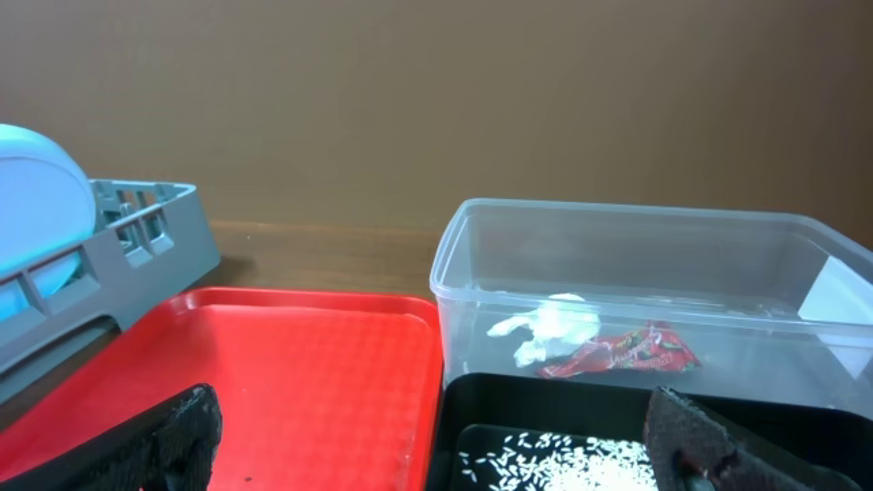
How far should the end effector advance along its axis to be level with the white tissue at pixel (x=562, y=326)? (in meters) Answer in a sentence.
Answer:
For the fingertips to be even with the white tissue at pixel (x=562, y=326), the arm must advance 0.165 m.
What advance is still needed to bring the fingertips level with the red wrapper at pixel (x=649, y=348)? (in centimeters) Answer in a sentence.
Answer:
Ignoring sideways offset, the red wrapper at pixel (x=649, y=348) is ahead of the fingertips along the approach axis by 15.4 cm.
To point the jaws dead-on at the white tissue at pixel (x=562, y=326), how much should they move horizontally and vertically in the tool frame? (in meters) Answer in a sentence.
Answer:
The in-plane displacement from the gripper axis to the white tissue at pixel (x=562, y=326) amounts to 0.083 m right and 0.095 m down.
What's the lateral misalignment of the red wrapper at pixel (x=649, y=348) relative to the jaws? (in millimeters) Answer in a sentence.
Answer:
Relative to the jaws, the side-to-side position of the red wrapper at pixel (x=649, y=348) is 136 mm right.
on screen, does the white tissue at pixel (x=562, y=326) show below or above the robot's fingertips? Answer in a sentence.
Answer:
In the camera image, the white tissue at pixel (x=562, y=326) is above the robot's fingertips.
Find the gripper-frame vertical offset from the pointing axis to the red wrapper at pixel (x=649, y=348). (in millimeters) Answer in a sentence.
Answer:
The up/down offset of the red wrapper at pixel (x=649, y=348) from the tool axis, in the gripper frame, is 104 mm down.
